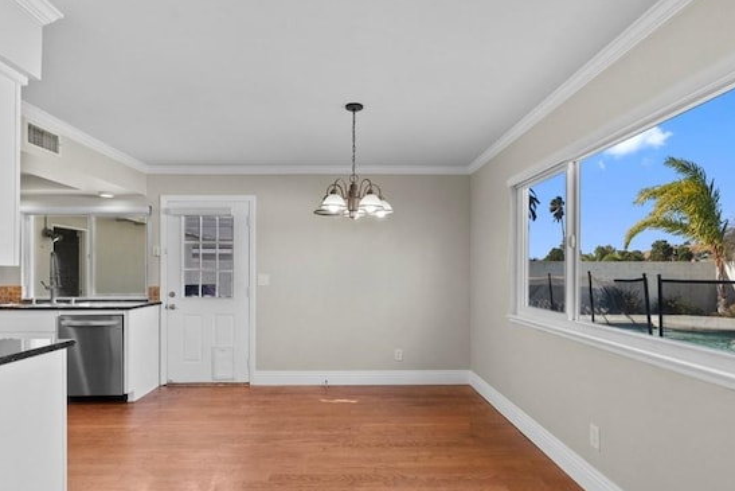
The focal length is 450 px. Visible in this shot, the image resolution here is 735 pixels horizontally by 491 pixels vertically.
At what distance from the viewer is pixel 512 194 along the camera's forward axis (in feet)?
12.7

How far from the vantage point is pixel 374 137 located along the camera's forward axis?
390 centimetres

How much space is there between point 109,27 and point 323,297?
10.8ft

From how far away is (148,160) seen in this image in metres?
4.63

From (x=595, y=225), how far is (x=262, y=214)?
3.31 m

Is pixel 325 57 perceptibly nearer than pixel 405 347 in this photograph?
Yes

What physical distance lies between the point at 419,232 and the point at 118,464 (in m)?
3.45

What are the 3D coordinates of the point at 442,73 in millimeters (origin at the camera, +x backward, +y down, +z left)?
(-2658, -988, -430)

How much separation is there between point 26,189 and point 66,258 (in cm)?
89

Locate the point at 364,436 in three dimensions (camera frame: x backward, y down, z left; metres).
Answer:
(-3.33, 1.43, 0.02)

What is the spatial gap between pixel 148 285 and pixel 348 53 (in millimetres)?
3652

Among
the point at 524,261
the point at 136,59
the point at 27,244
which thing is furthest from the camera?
the point at 27,244

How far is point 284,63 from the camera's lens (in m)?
2.51

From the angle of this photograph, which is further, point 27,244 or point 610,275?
point 27,244

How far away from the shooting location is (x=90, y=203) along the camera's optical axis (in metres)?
4.89

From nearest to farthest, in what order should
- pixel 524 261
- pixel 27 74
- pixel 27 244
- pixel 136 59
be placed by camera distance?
pixel 27 74 → pixel 136 59 → pixel 524 261 → pixel 27 244

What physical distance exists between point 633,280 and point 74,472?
345cm

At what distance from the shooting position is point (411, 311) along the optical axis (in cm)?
494

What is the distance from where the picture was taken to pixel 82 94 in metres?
2.90

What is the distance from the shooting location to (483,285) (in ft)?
15.1

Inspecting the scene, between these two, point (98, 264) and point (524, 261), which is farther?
point (98, 264)

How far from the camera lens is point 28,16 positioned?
1869 mm

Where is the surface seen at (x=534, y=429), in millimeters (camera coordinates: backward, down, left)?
(-3281, 1340, -1207)
